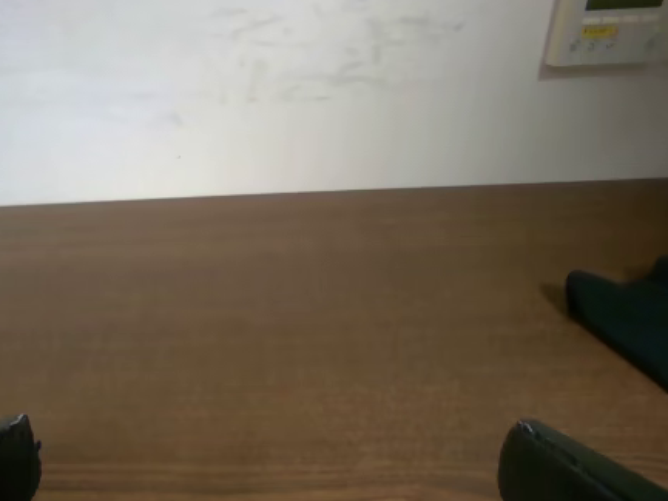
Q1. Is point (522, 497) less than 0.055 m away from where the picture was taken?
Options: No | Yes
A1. No

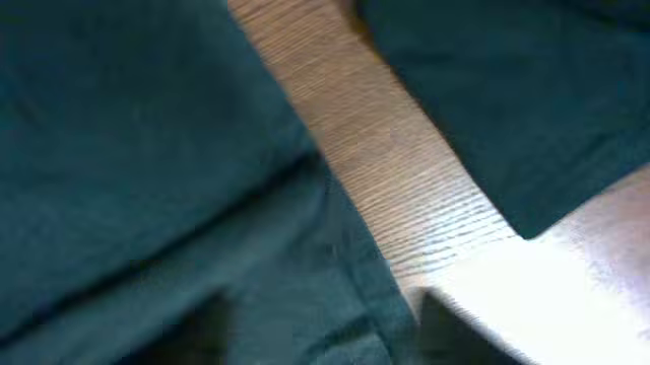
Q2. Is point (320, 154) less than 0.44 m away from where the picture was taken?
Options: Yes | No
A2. Yes

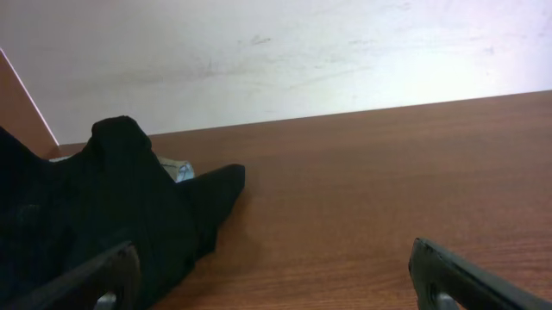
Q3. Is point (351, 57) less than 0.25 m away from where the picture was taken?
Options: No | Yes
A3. No

